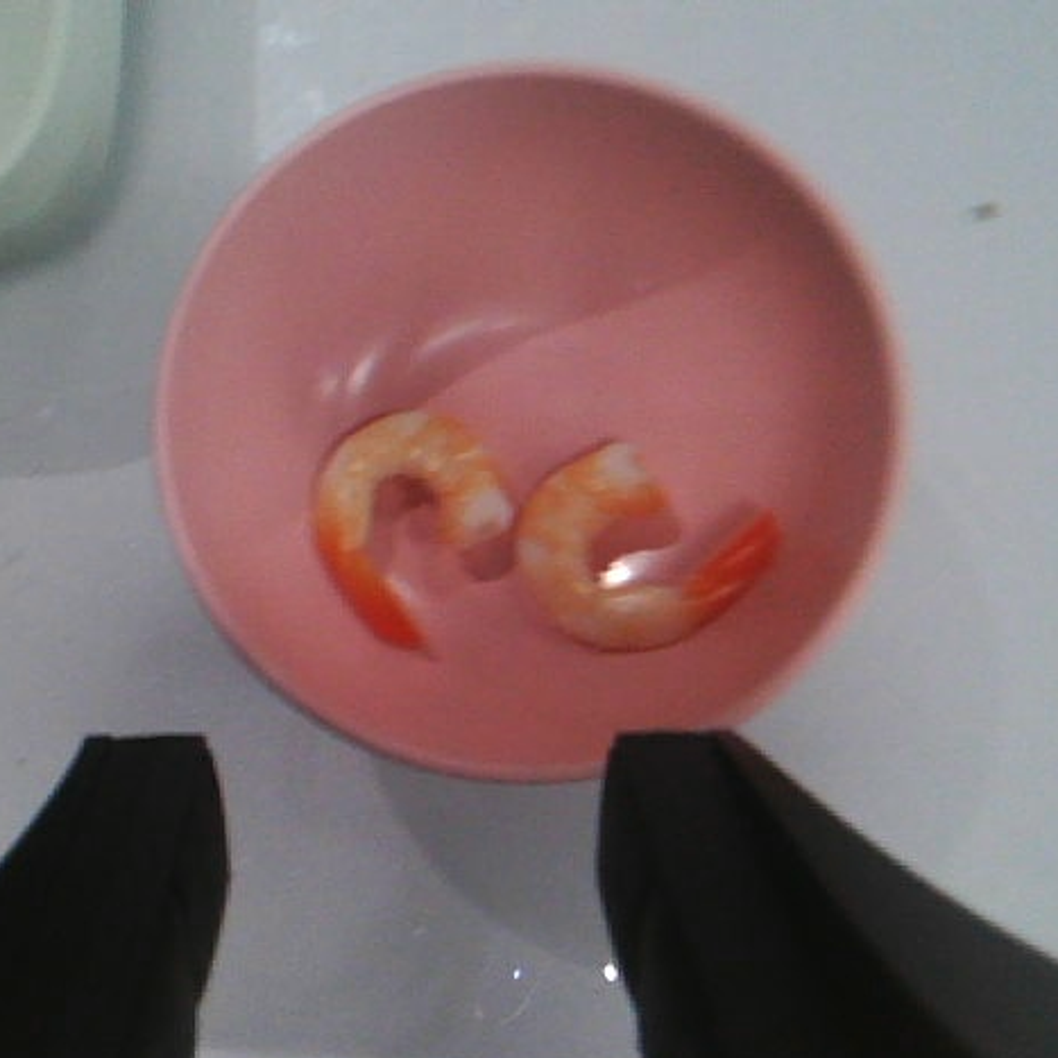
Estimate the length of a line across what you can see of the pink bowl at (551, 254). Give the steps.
True size ≈ 12.7 cm
Edge pixels: (179, 544), (872, 298)
Apparent size = √((872 − 179)² + (544 − 298)²) = 735 px
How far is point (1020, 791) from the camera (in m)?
0.217
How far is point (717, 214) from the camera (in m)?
0.211
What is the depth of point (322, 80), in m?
0.284
